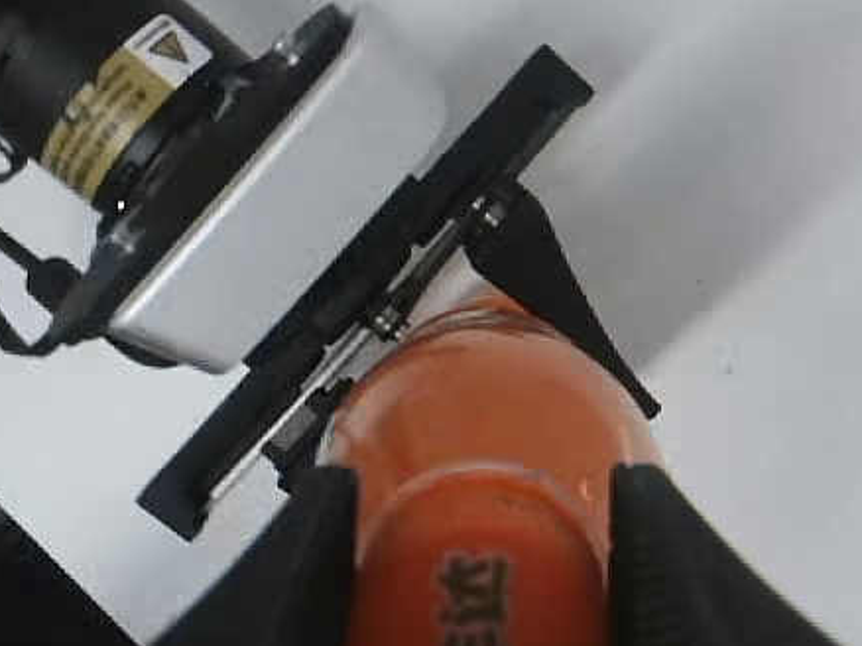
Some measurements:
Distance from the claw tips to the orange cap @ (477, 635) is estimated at 2 centimeters.
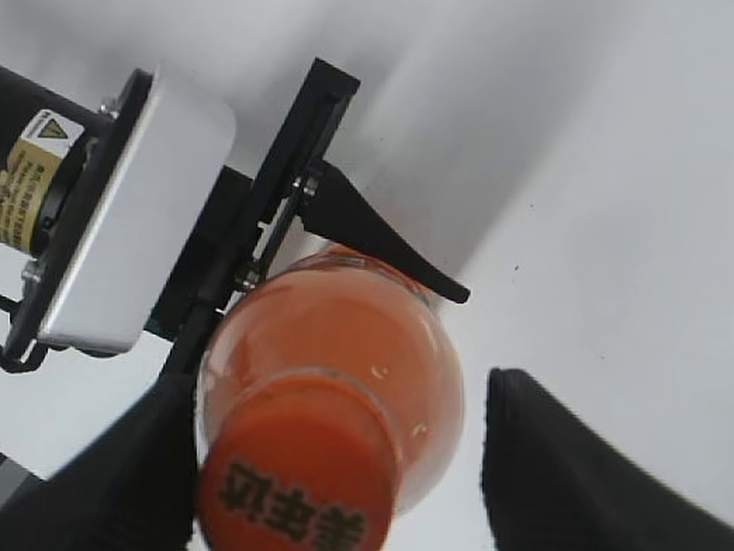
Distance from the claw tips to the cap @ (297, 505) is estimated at 2 centimeters.
